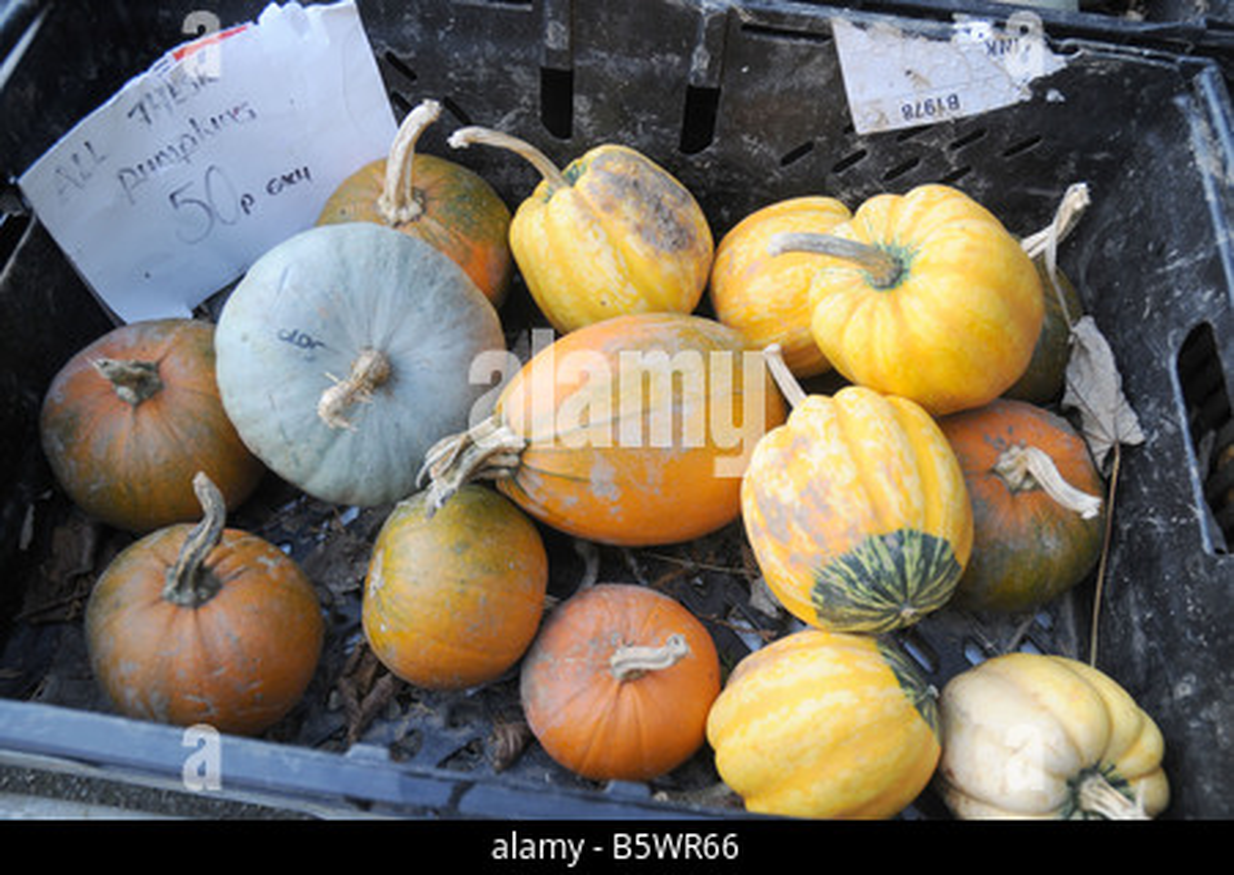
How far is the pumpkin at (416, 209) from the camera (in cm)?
61.0
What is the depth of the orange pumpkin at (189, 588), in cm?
49.8
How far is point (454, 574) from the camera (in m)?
0.499
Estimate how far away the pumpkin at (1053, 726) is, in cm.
44.9
